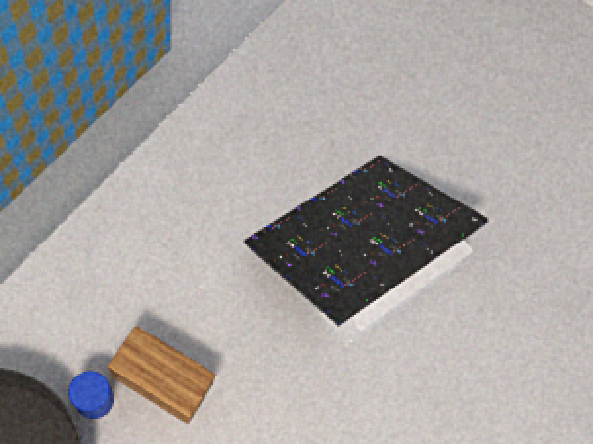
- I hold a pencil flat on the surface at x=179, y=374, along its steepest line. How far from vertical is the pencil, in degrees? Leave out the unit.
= 90
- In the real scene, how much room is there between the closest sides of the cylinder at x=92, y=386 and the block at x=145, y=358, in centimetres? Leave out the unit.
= 0.7
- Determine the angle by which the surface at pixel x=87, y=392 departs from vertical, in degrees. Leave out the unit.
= 90
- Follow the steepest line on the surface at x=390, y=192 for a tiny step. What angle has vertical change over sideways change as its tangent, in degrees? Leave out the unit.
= 32
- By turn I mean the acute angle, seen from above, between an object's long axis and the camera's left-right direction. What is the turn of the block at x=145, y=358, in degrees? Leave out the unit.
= 29
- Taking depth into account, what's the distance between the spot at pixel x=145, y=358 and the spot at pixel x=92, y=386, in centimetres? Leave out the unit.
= 4.4
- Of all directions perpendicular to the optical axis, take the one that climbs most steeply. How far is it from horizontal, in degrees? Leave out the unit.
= 25
